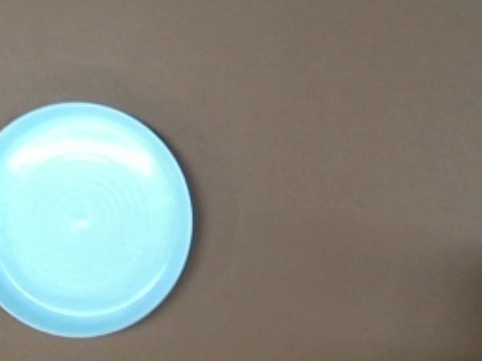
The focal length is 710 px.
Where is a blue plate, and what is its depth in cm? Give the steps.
Location: (77, 195)
Opposite edges: (77, 103), (77, 336)
Size in the image = 336 - 103 = 233 px
Actual size ≈ 18.6 cm
Depth = focal length · actual size / size in the image = 710 · 18.6 / 233 = 56.7 cm
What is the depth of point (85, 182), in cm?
57.1
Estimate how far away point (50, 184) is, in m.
0.574
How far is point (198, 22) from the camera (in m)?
0.561
